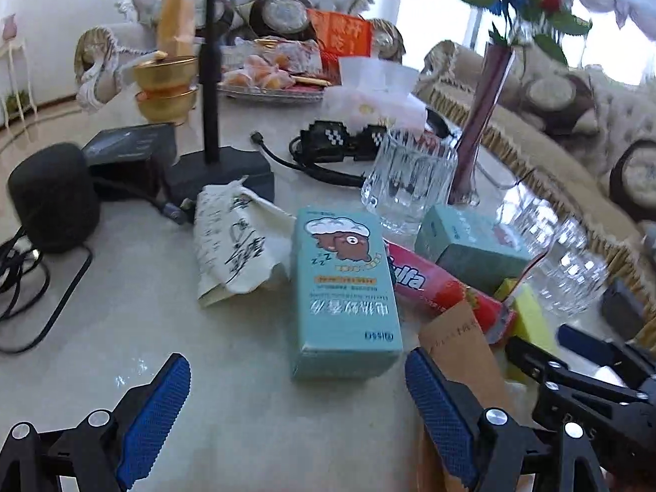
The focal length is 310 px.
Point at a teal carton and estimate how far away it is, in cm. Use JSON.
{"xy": [348, 335], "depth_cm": 12.9}
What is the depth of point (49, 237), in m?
0.180
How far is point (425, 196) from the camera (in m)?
0.230
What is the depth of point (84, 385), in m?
0.138
